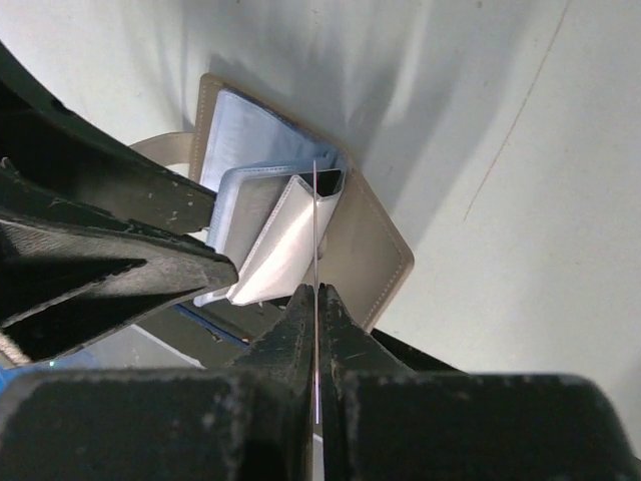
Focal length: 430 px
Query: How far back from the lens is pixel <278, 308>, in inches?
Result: 12 inches
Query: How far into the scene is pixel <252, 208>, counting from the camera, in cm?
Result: 18 centimeters
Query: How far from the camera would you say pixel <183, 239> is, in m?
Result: 0.16 meters
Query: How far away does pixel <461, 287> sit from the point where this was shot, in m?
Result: 0.22 meters
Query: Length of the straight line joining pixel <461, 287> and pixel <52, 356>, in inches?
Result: 7 inches
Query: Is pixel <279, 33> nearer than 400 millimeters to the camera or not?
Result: Yes
